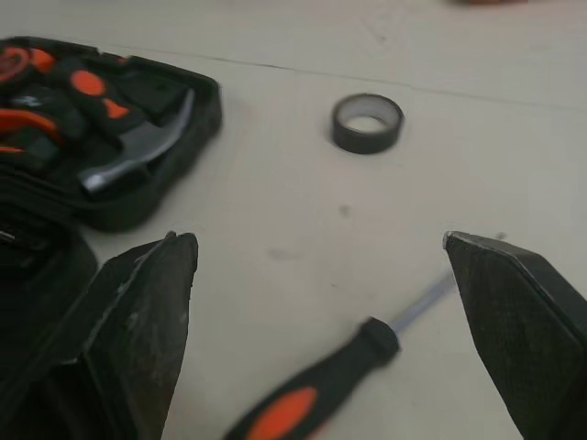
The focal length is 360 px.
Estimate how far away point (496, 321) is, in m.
0.07
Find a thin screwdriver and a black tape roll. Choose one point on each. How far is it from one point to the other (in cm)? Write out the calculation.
Thin screwdriver: at (298, 408), depth ≈ 15.5 cm
Black tape roll: at (378, 107), depth ≈ 28.7 cm
Gap across the image ≈ 18.5 cm
Depth gap = 28.7 − 15.5 = 13.2 cm
Distance = √(gap across the image² + depth gap²) = √(18.5² + 13.2²) = 22.7 cm
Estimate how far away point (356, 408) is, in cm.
16.3
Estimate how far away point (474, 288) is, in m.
0.09
